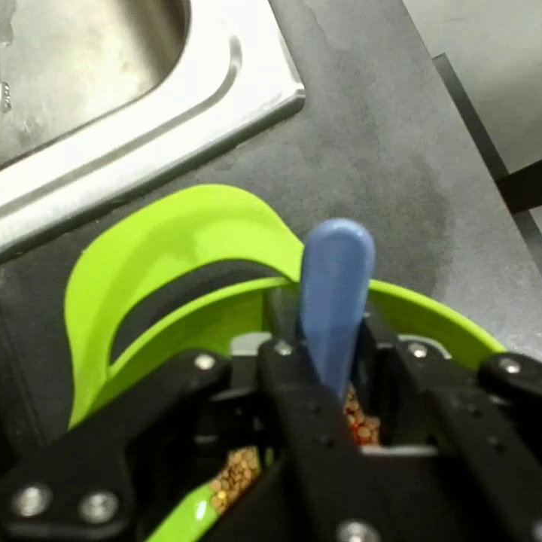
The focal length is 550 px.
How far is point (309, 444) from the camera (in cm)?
8.8
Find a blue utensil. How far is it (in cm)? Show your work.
Location: (338, 259)
Opposite edges: (300, 302), (364, 312)
Size in pixels = √((364 − 300)² + (312 − 302)²) = 65 px
Physical size ≈ 1.7 cm
Distance from the camera = focal length × physical size ÷ size in pixels = 550 × 1.7 ÷ 65 = 14.4 cm
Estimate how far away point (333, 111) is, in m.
0.275
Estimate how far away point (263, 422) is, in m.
0.119
